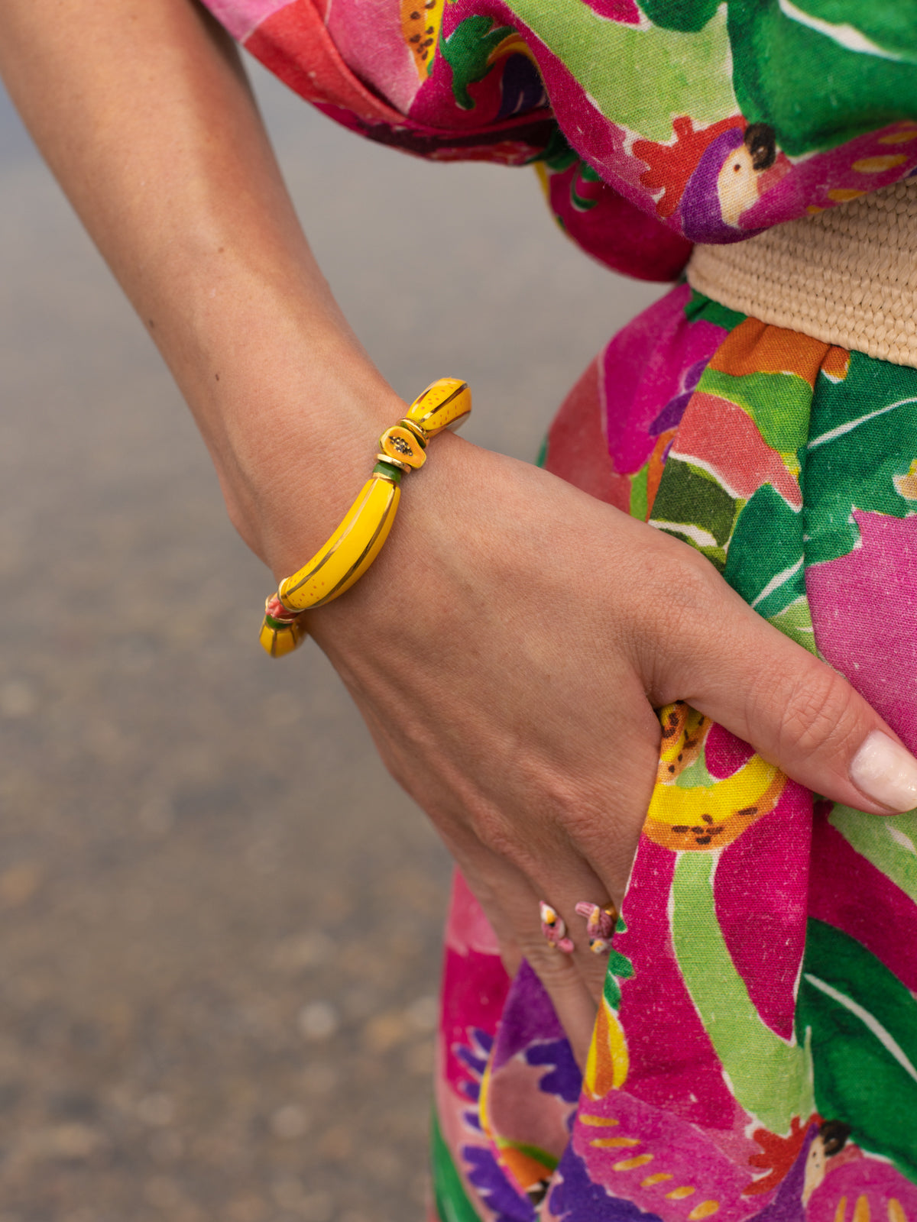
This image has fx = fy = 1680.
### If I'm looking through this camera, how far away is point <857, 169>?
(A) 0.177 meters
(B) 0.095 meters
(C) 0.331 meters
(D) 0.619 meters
C

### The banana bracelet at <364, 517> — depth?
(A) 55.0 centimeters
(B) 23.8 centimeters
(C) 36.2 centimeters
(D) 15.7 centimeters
C

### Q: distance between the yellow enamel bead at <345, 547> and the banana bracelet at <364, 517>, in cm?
0.8 centimeters.

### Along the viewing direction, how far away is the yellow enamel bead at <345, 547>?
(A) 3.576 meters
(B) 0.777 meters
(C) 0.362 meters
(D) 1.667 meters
C

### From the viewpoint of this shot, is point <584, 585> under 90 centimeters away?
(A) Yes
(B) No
A

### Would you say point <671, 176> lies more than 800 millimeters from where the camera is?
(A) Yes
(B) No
B

